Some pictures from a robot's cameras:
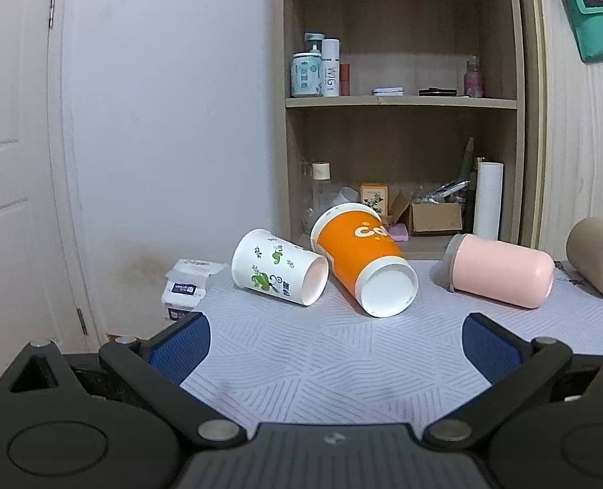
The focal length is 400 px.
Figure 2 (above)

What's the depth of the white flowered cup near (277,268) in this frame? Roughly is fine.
around 39 cm
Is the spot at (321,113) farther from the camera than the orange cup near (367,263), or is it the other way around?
the spot at (321,113)
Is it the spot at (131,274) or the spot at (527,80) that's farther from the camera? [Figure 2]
the spot at (131,274)
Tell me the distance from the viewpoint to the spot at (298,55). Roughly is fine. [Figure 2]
around 72 cm
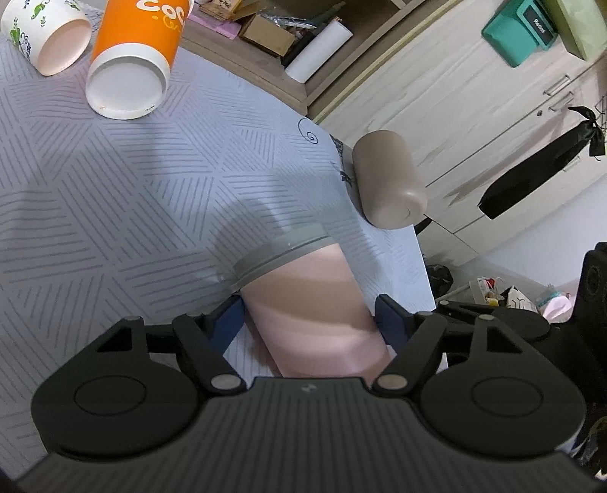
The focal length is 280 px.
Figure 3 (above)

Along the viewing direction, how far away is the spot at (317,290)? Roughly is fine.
around 13 cm
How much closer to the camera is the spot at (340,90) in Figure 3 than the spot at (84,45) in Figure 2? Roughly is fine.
55 cm
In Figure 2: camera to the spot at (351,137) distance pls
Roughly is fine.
around 99 cm
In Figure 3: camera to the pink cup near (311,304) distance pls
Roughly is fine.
around 13 cm
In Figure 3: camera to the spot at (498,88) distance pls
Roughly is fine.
around 48 cm
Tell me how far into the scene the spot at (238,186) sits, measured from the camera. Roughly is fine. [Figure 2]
around 117 cm
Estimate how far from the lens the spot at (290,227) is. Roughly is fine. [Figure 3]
around 23 cm
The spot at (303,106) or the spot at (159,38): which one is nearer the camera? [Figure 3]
the spot at (159,38)
